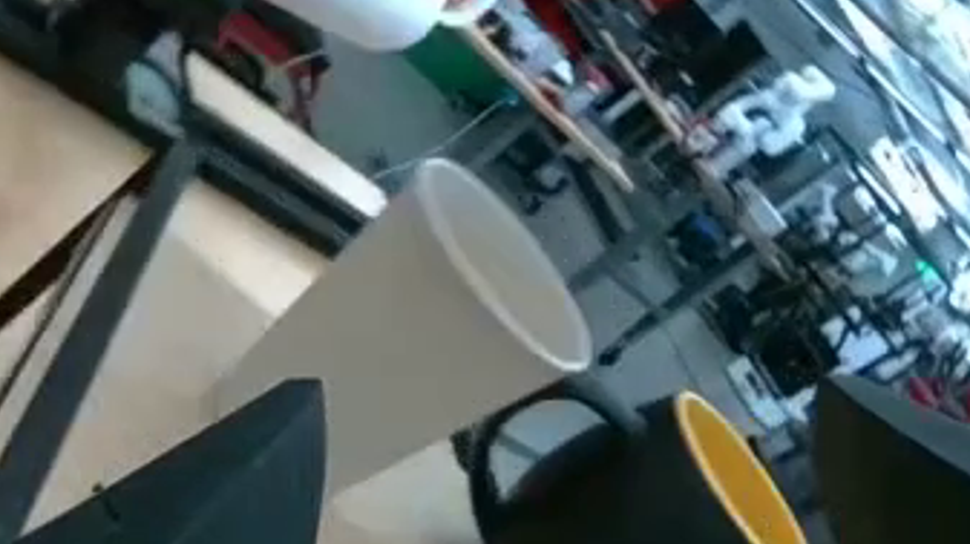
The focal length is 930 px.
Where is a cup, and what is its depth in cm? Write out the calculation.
Location: (436, 326)
Edge pixels: (323, 273), (479, 419)
Span in pixels = sqrt((479 - 323)^2 + (419 - 273)^2) = 214 px
Actual span ≈ 6.6 cm
Distance from the camera = focal length * actual span / span in pixels = 930 * 6.6 / 214 = 28.7 cm
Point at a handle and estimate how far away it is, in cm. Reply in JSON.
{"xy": [603, 404], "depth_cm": 33.4}
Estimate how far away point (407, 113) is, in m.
4.16
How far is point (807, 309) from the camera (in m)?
4.92
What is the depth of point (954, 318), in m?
4.70
